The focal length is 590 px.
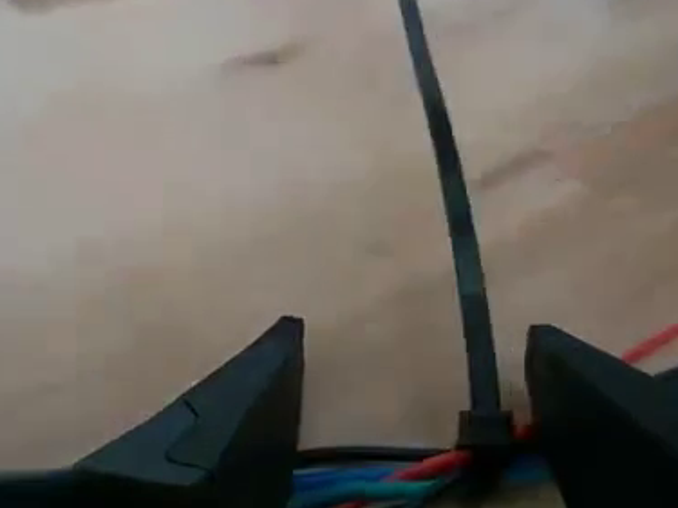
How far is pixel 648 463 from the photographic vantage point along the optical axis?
0.221ft

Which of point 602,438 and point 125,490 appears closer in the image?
point 125,490

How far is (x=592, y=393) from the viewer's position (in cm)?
7.9

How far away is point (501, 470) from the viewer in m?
0.105

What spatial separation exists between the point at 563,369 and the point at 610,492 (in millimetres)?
19

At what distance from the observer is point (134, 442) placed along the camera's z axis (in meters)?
0.064

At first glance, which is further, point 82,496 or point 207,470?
point 207,470

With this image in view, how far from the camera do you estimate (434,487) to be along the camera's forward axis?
0.102 metres

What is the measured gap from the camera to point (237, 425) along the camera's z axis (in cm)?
6.7

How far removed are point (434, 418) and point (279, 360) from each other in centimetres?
3.9

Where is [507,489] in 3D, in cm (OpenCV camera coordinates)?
(3.0, 4.2, 10.3)

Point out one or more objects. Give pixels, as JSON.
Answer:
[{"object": "ziptie", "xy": [452, 190]}]

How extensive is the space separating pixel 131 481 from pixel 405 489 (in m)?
0.068

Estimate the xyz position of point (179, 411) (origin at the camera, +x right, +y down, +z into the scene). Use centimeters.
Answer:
(-1.9, 1.9, 7.1)

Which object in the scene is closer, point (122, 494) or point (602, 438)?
point (122, 494)

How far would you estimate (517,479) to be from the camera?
0.104 metres

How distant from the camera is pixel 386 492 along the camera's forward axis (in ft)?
0.330

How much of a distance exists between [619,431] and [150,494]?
0.188 feet
